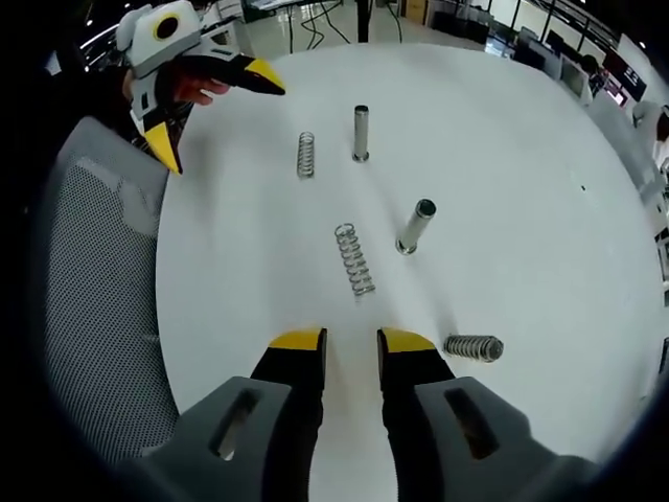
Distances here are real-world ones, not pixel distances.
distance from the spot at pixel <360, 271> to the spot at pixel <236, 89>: 40 cm
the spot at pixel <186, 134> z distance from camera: 26 cm
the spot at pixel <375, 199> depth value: 19 cm
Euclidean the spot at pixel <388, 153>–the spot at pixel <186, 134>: 32 cm
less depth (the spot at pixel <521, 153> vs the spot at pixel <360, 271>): the spot at pixel <360, 271>
